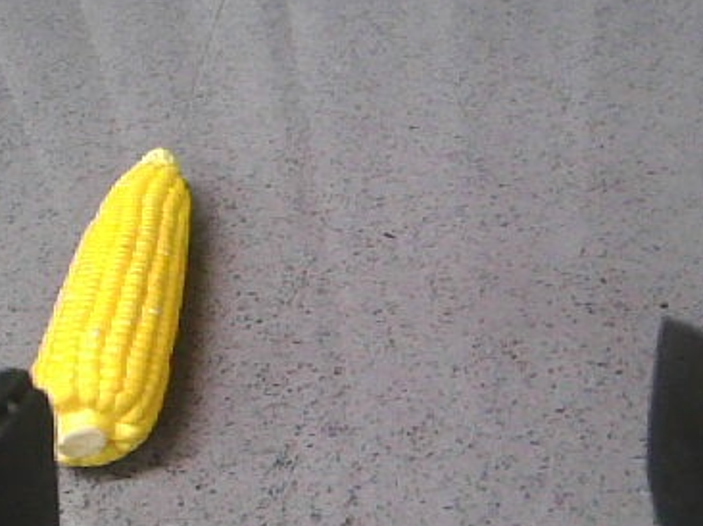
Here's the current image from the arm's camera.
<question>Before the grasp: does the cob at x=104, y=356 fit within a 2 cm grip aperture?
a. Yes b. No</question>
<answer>b</answer>
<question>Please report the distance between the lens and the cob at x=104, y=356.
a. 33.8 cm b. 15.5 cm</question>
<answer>a</answer>
